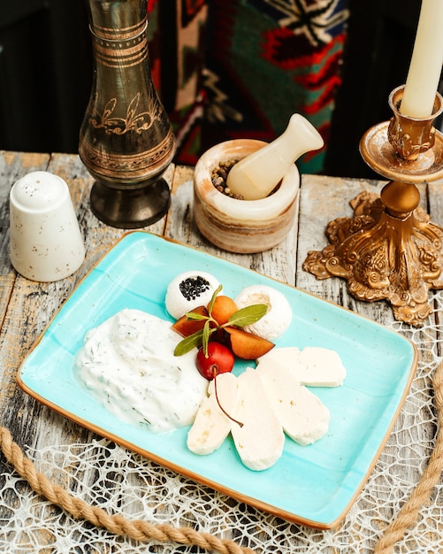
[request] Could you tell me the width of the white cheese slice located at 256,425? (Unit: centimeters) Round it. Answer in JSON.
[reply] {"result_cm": 3}
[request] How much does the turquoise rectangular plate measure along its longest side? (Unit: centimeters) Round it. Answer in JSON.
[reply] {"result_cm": 25}
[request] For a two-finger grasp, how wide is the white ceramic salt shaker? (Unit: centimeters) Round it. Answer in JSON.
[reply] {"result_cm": 5}
